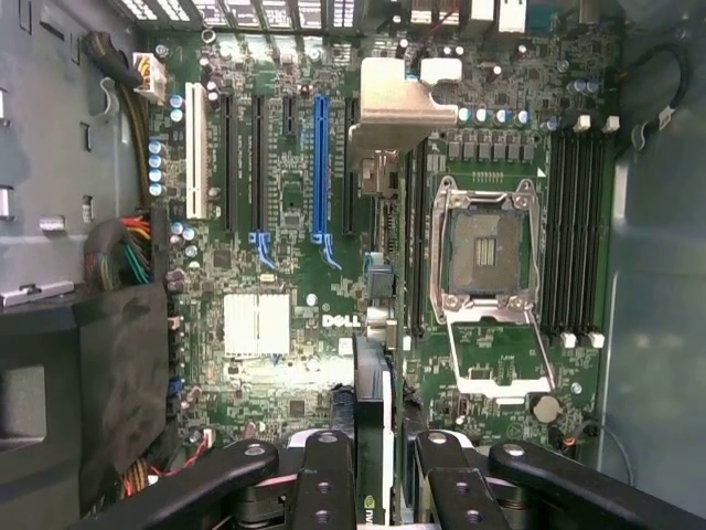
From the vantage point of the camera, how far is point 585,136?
0.294 m

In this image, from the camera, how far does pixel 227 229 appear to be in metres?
0.292

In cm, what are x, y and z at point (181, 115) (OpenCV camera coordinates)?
(-11.1, -10.0, 28.0)

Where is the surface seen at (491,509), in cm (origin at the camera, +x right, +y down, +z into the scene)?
(2.4, 4.2, 7.5)

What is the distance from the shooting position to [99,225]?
23.5 centimetres

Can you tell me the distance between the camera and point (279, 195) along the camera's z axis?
0.969 ft

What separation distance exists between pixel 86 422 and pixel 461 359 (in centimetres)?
23.1

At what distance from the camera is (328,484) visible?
84 millimetres

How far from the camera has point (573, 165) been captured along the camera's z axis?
0.984 ft

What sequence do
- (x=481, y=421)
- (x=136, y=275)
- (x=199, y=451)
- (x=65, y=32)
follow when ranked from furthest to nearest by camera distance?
(x=481, y=421) > (x=199, y=451) > (x=136, y=275) > (x=65, y=32)

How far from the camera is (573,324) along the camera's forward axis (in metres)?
0.307

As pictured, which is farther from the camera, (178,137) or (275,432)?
(275,432)

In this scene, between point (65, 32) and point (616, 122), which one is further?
point (616, 122)

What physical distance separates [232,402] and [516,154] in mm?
262

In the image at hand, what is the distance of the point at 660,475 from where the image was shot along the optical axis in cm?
25.8

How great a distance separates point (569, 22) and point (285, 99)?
0.197m

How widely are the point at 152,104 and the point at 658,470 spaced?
1.290 ft
